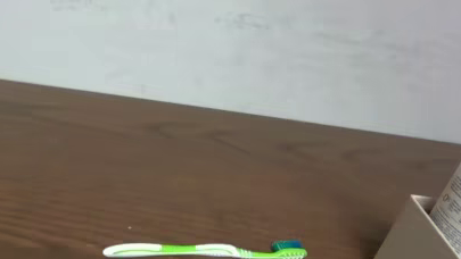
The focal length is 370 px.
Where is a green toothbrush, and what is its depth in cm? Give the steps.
Position in the image: (287, 250)
Opposite edges: (104, 251), (305, 251)
Size in pixels = 305 − 104 = 201 px
Physical size ≈ 18.8 cm
Depth = focal length × physical size ÷ size in pixels = 370 × 18.8 ÷ 201 = 34.6 cm
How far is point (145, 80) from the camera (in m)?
0.593
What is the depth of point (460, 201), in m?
0.257
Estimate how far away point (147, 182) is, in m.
0.420
